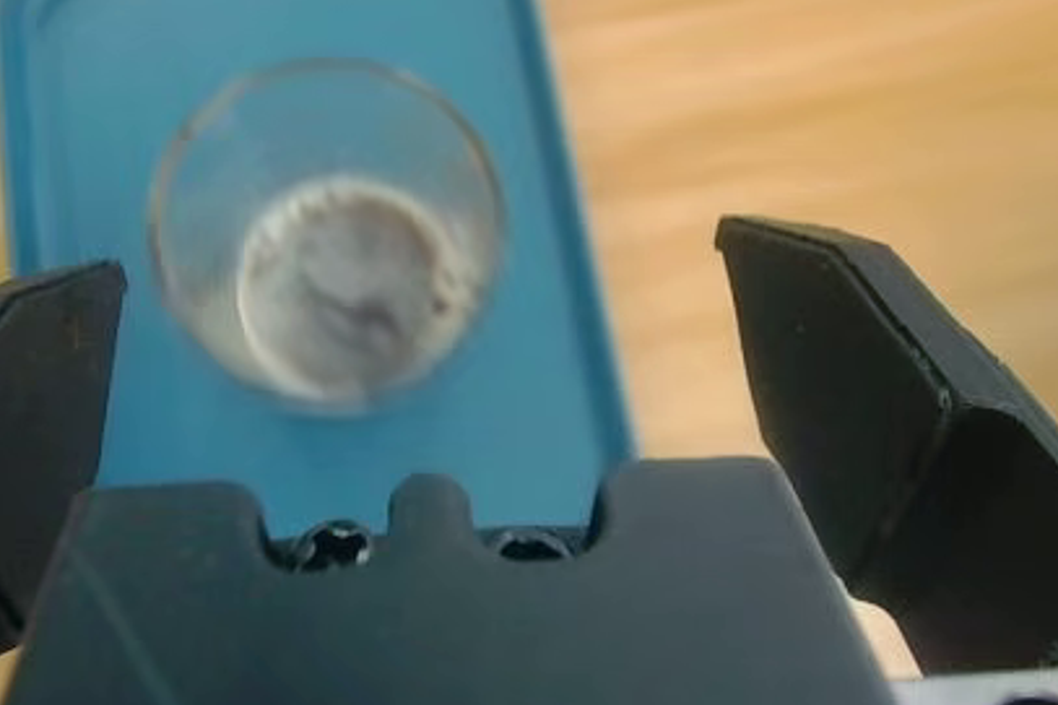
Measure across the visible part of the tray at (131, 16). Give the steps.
Real size ≈ 17.0 cm
Edges: (15, 264), (574, 185)
Size in the image = √((574 − 15)² + (264 − 185)²) = 565 px
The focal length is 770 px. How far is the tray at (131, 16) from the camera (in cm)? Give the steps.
Distance = focal length × real size ÷ size in the image = 770 × 17.0 ÷ 565 = 23.2 cm
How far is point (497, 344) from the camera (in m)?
0.23
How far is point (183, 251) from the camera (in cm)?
23.5
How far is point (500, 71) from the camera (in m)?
0.25
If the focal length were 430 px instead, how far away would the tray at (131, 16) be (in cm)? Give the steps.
Distance = focal length × real size ÷ size in the image = 430 × 17.0 ÷ 565 = 12.9 cm
